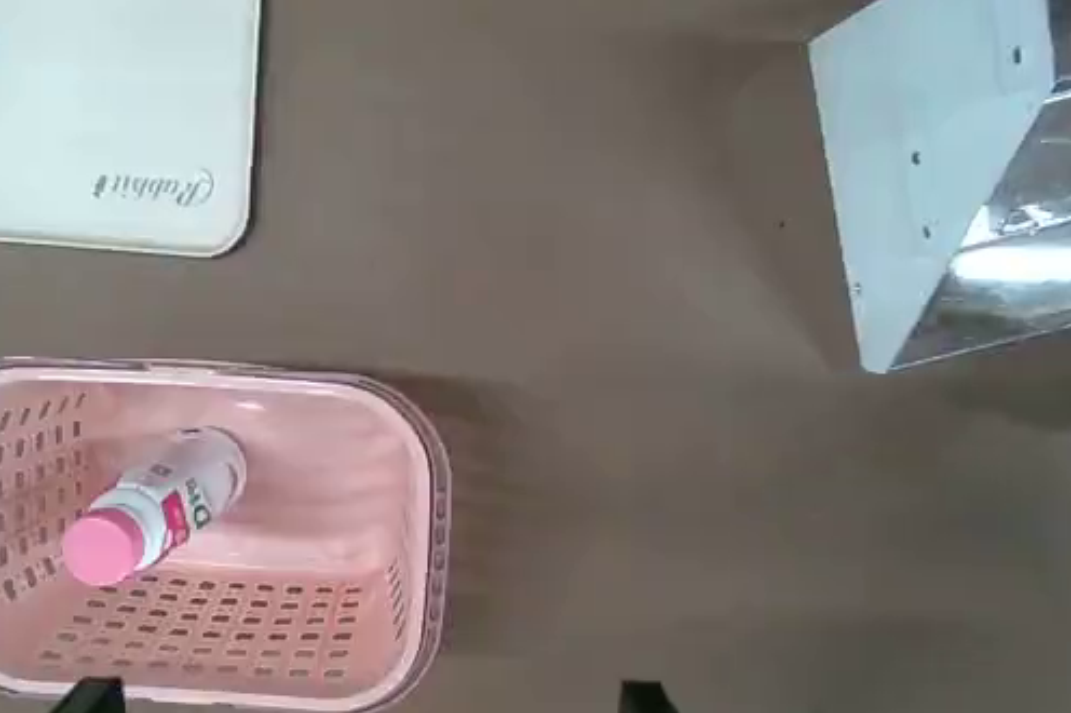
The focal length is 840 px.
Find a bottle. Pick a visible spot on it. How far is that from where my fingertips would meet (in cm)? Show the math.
Where the fingertips would meet: at (378, 692), depth ≈ 15.6 cm
Bottle: at (154, 508), depth ≈ 46.7 cm
Forward = object depth - fingertip depth = 46.7 - 15.6 = 31.1 cm
Right of the fingertips ≈ -14.1 cm
Down from the fingertips ≈ -0.1 cm
Total distance = √(forward² + right² + down²) = √(31.1² + (-14.1)² + (-0.1)²) = 34.1 cm
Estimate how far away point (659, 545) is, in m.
0.644
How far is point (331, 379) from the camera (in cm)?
45.7
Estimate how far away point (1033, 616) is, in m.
0.649
